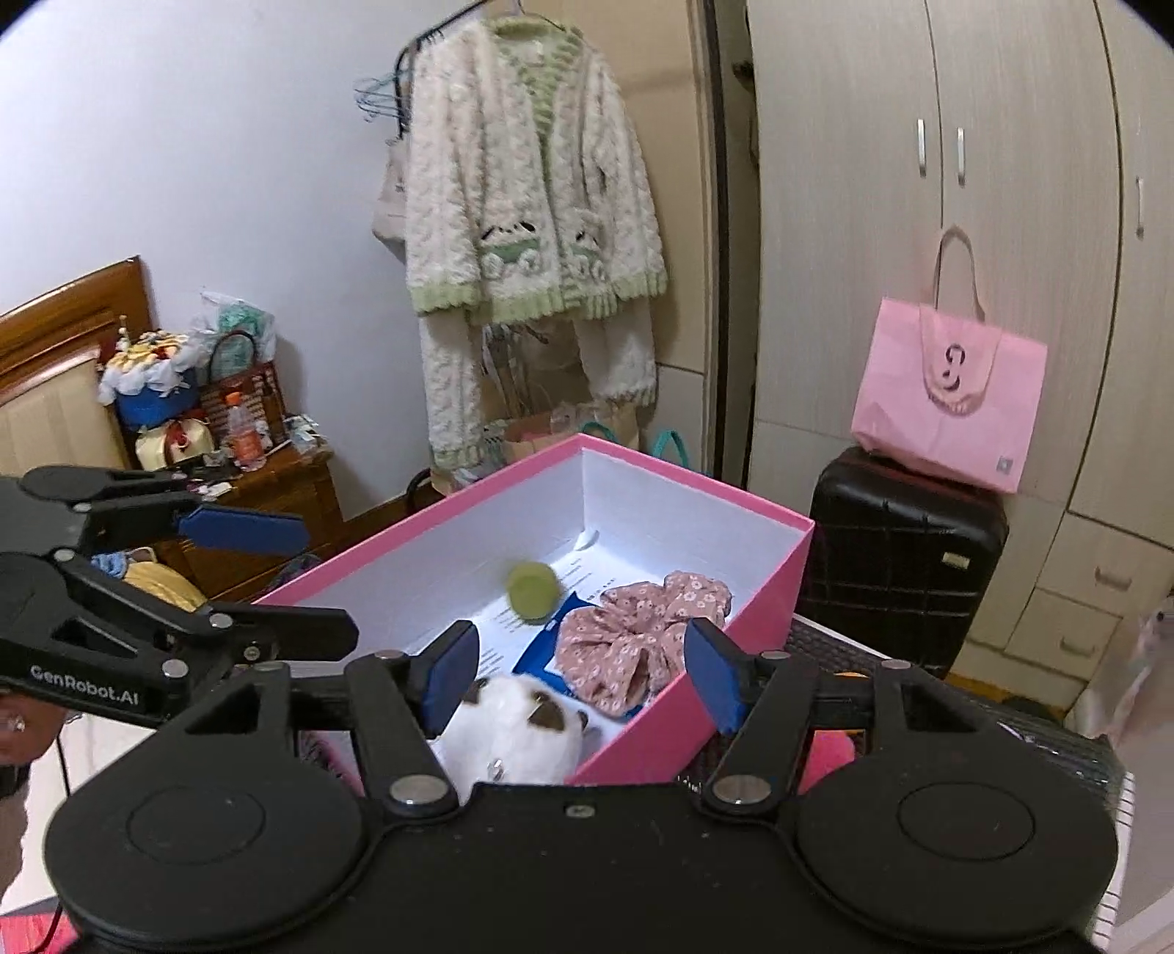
[request] Which is closer to where the photo was taken from, the pink tote bag at (x=951, y=390) or the green ball at (x=532, y=588)? Tell me briefly.
[reply] The green ball is in front.
[request] For the pink floral scrunchie at (x=639, y=624) and the white plush toy at (x=513, y=733), whose distance to the camera is larger? Tell me briefly.
[reply] That would be the pink floral scrunchie.
[request] What is the Euclidean distance between the black suitcase at (x=902, y=558) and the green ball at (x=532, y=588)? I need it in cm. A rough figure will do. Tell me briefly.
[reply] Close to 68 cm.
[request] Measure the straight-line distance from the white plush toy at (x=513, y=733) to the hanging cardigan at (x=527, y=212). I need it in cm. A rough figure will do. Tell me briefly.
[reply] The distance is about 93 cm.
[request] Could you tell me the width of the green ball at (x=532, y=588)? I need it in cm. A rough figure will do. Tell me briefly.
[reply] Roughly 5 cm.
